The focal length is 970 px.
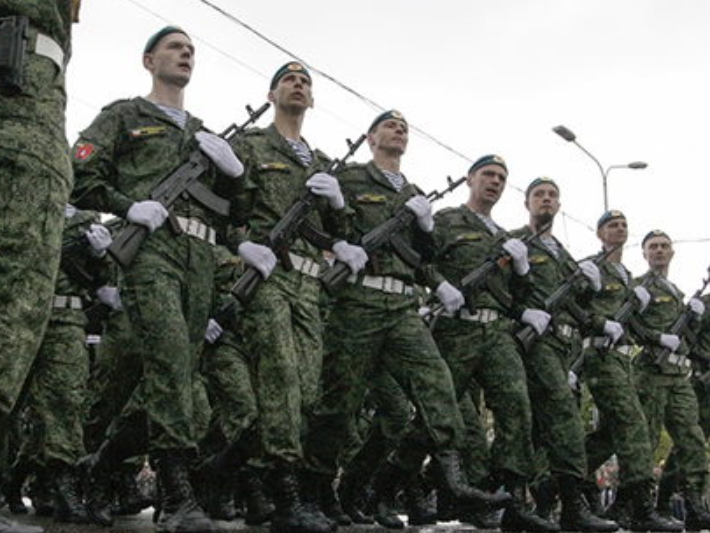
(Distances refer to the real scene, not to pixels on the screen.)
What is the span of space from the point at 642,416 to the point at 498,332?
4.76ft

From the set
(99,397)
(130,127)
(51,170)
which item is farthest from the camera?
(99,397)

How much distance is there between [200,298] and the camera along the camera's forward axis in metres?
4.22

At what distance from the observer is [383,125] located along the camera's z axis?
612 cm

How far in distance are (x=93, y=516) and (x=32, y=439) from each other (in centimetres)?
107

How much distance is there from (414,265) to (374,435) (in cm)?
138

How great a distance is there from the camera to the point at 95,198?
165 inches

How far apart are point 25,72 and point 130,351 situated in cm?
255

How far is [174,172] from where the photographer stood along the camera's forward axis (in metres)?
4.29

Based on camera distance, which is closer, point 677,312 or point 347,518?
point 347,518

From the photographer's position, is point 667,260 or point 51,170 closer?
point 51,170

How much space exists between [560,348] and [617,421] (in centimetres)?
76

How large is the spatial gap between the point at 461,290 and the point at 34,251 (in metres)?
3.93

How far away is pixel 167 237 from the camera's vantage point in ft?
13.6

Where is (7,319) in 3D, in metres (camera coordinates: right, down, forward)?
(-0.85, 0.13, 2.37)

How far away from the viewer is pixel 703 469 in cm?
725

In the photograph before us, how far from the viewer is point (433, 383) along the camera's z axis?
16.7ft

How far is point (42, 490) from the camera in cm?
656

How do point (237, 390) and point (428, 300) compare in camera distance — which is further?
point (428, 300)

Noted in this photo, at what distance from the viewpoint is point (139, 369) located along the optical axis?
16.2ft

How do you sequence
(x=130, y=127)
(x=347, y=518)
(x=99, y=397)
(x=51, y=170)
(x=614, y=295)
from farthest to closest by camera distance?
(x=614, y=295) → (x=347, y=518) → (x=99, y=397) → (x=130, y=127) → (x=51, y=170)

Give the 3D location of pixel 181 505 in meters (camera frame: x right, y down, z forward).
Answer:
(-0.67, 0.92, 3.73)

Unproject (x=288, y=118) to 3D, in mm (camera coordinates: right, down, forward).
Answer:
(-369, -820, 5386)
